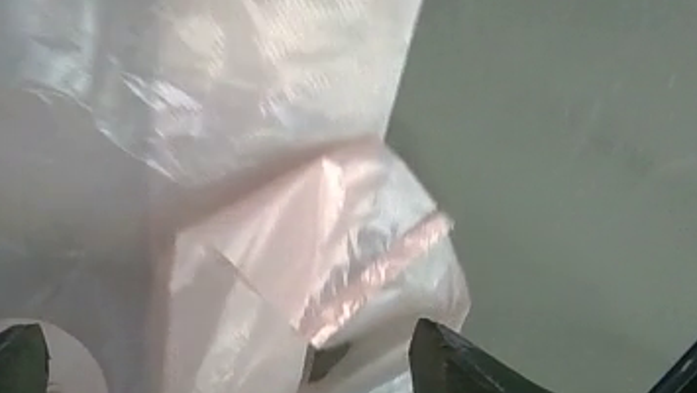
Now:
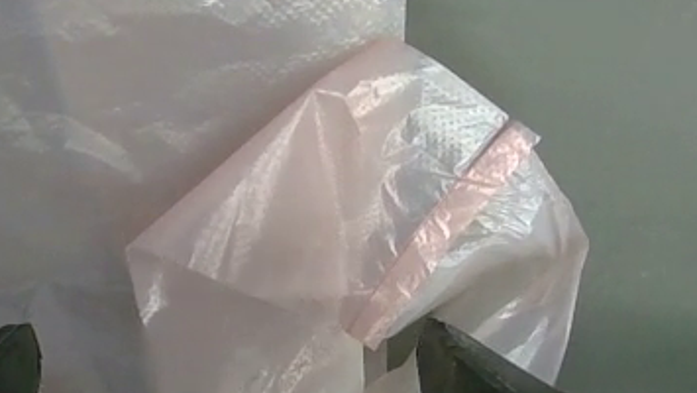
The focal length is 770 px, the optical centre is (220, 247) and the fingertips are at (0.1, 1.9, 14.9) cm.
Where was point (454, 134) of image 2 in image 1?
[401, 210]
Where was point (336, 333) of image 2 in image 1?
[294, 331]
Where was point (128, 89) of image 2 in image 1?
[201, 128]
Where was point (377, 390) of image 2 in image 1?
[305, 385]
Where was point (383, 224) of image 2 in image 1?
[343, 261]
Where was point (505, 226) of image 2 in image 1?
[420, 281]
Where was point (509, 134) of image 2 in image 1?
[435, 219]
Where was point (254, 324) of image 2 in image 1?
[245, 311]
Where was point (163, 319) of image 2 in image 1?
[185, 294]
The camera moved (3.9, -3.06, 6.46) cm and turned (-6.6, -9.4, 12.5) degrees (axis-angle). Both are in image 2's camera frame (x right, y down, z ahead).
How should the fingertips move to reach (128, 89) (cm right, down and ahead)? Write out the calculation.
Same point in image 1: (201, 128)
Lens distortion: small
With the camera's turn undone = (201, 128) rotated by (6.6, 9.4, -12.5) degrees = (292, 28)
Shift in x = 292 - 128 = 164 px
Pixels from centre = 292 - 220 = 72 px
Depth = (focal length * move right - pixels from centre * move ahead) / shift = (770 * 3.9 - 72 * 6.46) / 164 = (3003 - 465.12) / 164 = 2537.88 / 164 = 15.5 cm
Right of the camera = (x - centre x) * depth / focal length = (128 - 220) * 15.5 / 770 = -1.9 cm
Down from the camera = (y - centre y) * depth / focal length = (89 - 247) * 15.5 / 770 = -3.2 cm
Offset = (right, down, depth) - fingertips = (-1.9, -3.2, 15.5) - (0.1, 1.9, 14.9) = (-2.0, -5.1, 0.6) cm
Would the fingertips close on that exact spot? no
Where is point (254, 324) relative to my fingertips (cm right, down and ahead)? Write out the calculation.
Same point in image 1: (245, 311)
Lens distortion: small
With the camera's turn undone = (245, 311) rotated by (6.6, 9.4, -12.5) degrees = (376, 202)
Shift in x = 376 - 254 = 122 px
Pixels from centre = 376 - 220 = 156 px
Depth = (focal length * move right - pixels from centre * move ahead) / shift = (770 * 3.9 - 156 * 6.46) / 122 = (3003 - 1007.76) / 122 = 1995.24 / 122 = 16.4 cm
Right of the camera = (x - centre x) * depth / focal length = (254 - 220) * 16.4 / 770 = 0.7 cm
Down from the camera = (y - centre y) * depth / focal length = (324 - 247) * 16.4 / 770 = 1.6 cm
Offset = (right, down, depth) - fingertips = (0.7, 1.6, 16.4) - (0.1, 1.9, 14.9) = (0.6, -0.3, 1.5) cm
Would the fingertips close on that exact spot? maybe
